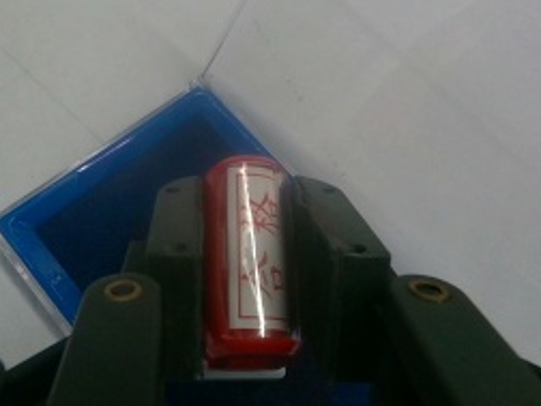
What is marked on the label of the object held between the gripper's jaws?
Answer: The label has red Chinese characters inside a thin red border.
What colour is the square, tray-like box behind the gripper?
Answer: Blue with clear edges
What's the distance to the red cylindrical stamp at pixel (245, 256) from the camera position?
Answer: The depth is 9.2 centimeters.
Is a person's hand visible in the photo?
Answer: No, there is no person's hand in view.
